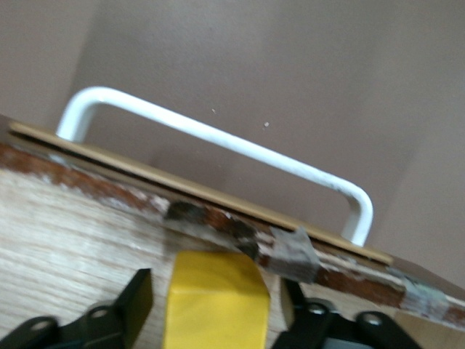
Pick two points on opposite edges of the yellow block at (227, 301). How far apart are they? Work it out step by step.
Actual span ~ 4.3 cm
Edge pixels: (167, 299), (268, 303)
Apparent span = sqrt((268 - 167)**2 + (303 - 299)**2) = 101 px
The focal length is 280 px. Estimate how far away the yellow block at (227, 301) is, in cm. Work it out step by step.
Depth = focal length * actual span / apparent span = 280 * 4.3 / 101 = 11.9 cm
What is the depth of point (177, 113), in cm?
27.1
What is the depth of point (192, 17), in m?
0.259
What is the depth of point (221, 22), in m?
0.262
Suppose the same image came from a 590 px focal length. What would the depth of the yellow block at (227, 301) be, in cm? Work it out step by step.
Depth = focal length * actual span / apparent span = 590 * 4.3 / 101 = 25.1 cm
